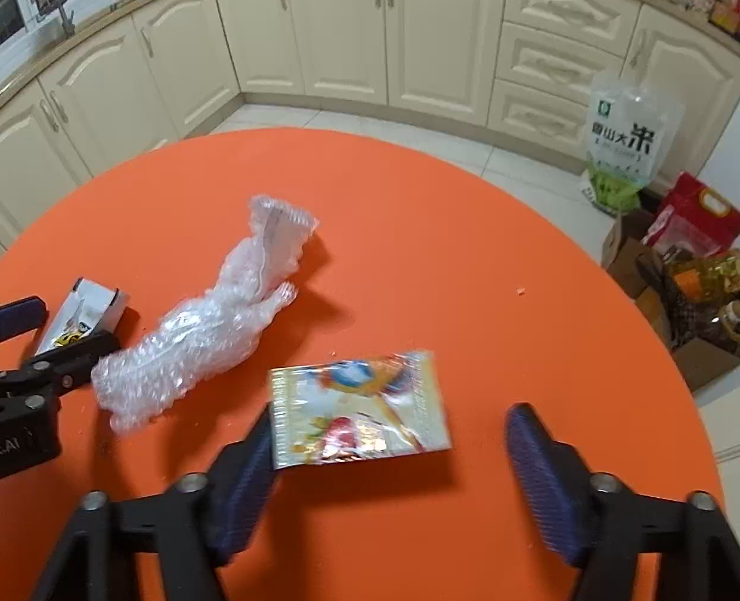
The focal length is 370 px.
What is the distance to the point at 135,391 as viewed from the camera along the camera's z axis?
9.9 centimetres

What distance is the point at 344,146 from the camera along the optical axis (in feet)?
0.655

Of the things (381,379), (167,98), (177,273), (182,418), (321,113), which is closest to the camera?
(381,379)

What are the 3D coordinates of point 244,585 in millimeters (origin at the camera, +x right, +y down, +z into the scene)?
(-43, 91, 88)

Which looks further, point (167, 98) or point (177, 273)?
point (167, 98)

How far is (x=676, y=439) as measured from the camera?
9.9 cm

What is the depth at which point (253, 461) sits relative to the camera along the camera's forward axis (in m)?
0.082

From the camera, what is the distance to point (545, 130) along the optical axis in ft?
3.760

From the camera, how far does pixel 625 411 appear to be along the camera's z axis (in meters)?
0.108

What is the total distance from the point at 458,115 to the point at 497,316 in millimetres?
1403

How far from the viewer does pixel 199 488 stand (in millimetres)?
68

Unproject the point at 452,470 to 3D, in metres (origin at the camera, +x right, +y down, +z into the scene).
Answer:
(0.026, 0.054, 0.105)

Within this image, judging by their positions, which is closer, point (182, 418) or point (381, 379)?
point (381, 379)

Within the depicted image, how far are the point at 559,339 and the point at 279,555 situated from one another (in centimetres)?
12.5

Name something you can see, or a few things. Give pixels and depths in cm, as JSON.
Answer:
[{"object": "shiny packet", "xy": [361, 408], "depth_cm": 9.6}]

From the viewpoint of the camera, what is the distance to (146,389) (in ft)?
0.329

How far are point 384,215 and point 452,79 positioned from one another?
1307mm

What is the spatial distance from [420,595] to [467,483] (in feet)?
0.131
